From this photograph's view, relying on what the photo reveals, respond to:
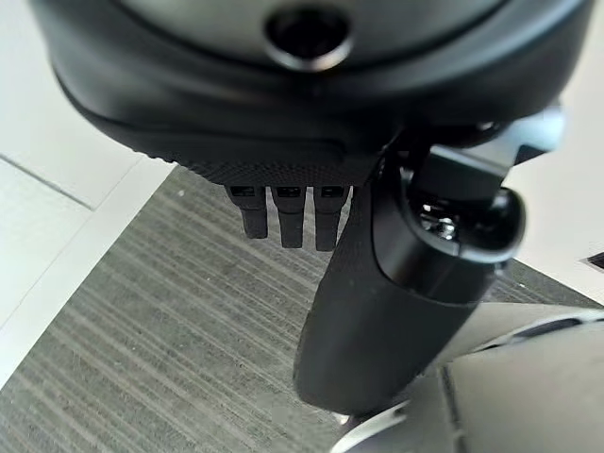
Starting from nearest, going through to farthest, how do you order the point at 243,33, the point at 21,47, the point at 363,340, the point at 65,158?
the point at 243,33 < the point at 363,340 < the point at 21,47 < the point at 65,158

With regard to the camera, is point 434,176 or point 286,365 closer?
point 434,176

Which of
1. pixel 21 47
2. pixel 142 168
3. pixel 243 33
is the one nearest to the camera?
pixel 243 33

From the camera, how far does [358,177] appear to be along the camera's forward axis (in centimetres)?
7.8

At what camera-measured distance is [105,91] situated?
0.049 metres

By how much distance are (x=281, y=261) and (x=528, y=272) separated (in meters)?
0.507

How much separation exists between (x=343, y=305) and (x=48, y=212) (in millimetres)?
617

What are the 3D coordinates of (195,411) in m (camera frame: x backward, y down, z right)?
(-0.550, 0.334, -0.227)

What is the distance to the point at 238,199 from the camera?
12.6 centimetres

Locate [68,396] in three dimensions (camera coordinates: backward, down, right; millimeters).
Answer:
(-557, 315, -482)

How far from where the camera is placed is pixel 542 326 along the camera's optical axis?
9.5 cm

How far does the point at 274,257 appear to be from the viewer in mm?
626

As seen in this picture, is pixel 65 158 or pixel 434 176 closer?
pixel 434 176

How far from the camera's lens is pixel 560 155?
1.099 ft

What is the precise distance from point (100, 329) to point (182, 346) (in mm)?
177

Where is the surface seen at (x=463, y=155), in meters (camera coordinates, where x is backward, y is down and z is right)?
(-0.058, -0.016, 0.030)

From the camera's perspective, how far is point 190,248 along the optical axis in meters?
0.634

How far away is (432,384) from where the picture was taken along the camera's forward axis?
0.322ft

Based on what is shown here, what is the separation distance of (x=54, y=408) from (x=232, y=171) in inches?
30.11

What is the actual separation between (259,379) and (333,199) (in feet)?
1.795

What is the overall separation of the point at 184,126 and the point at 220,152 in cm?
1.1

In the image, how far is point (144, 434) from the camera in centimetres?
54.0

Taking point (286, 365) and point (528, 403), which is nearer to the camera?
point (528, 403)
